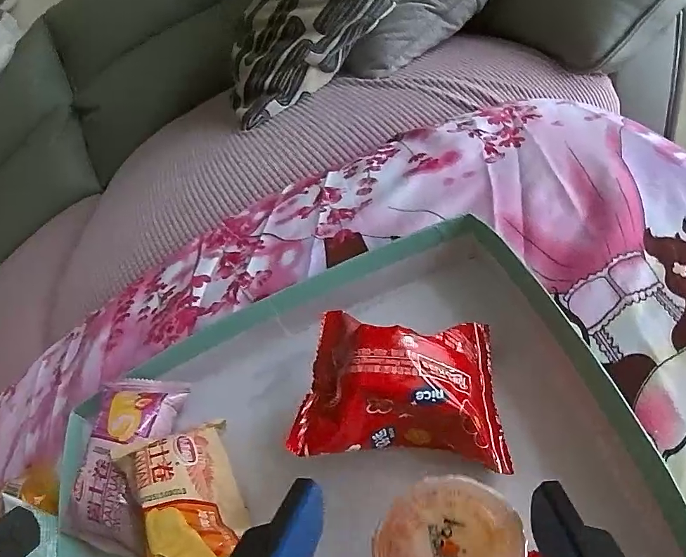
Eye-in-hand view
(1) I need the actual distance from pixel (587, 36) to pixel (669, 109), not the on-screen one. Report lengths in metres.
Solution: Best guess: 0.227 m.
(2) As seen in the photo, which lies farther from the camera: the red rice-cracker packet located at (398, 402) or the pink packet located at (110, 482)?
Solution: The farther one is the pink packet.
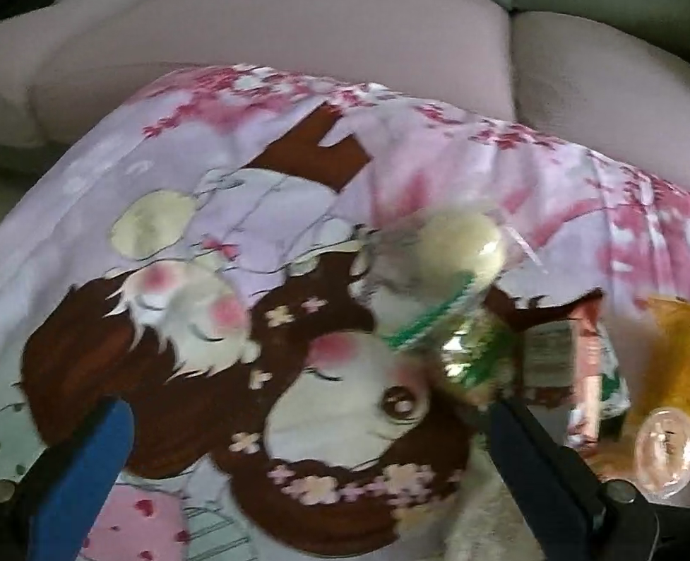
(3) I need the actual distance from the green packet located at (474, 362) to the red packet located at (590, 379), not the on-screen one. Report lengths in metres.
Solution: Best guess: 0.061 m.
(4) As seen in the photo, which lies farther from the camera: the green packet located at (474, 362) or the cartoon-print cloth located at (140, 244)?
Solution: The farther one is the cartoon-print cloth.
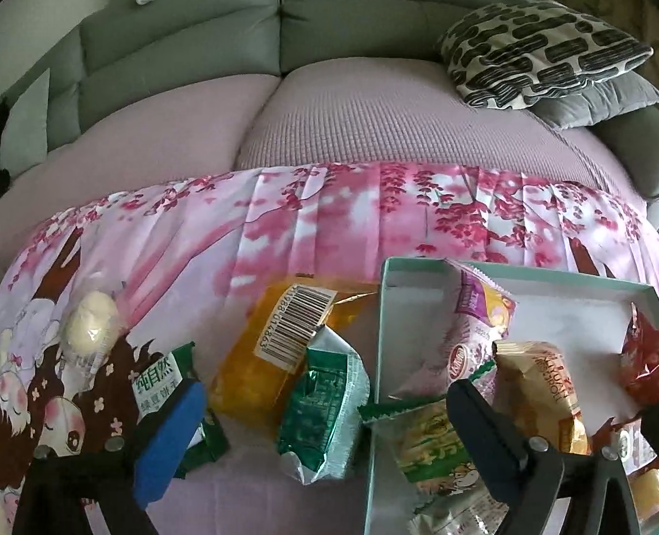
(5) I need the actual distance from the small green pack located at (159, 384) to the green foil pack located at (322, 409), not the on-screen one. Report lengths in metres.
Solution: Best guess: 0.111 m.
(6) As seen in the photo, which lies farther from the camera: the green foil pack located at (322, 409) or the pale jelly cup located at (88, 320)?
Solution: The farther one is the pale jelly cup.
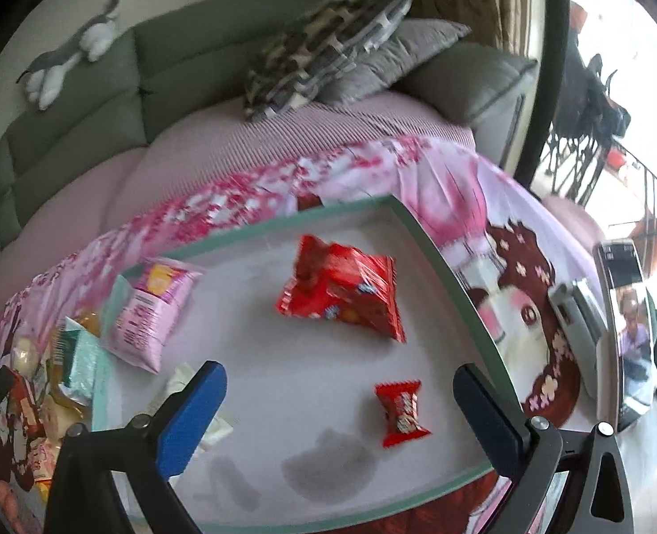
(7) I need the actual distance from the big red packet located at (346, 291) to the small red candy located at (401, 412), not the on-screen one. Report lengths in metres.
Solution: Best guess: 0.080 m.
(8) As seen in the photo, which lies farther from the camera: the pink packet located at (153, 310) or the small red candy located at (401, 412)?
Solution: The farther one is the pink packet.
